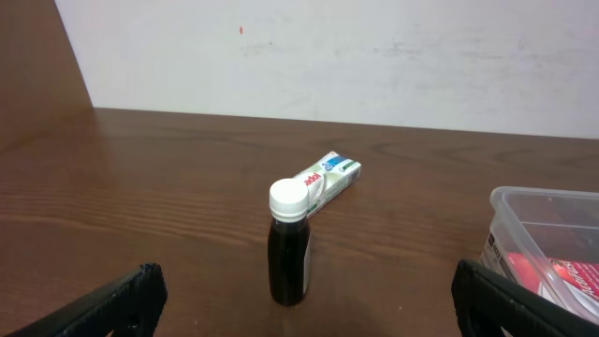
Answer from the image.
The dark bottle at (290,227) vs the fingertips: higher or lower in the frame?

The dark bottle at (290,227) is higher in the frame.

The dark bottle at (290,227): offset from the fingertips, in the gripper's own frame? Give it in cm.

The gripper should go 0.8 cm to the left, 7.1 cm down and 11.9 cm forward.

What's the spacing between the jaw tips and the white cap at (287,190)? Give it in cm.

About 13.7 cm from the white cap at (287,190).

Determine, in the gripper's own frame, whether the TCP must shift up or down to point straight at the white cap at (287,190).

In the tool frame, the vertical direction toward the white cap at (287,190) is down.

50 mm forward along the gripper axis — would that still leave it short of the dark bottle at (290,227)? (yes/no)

Yes.

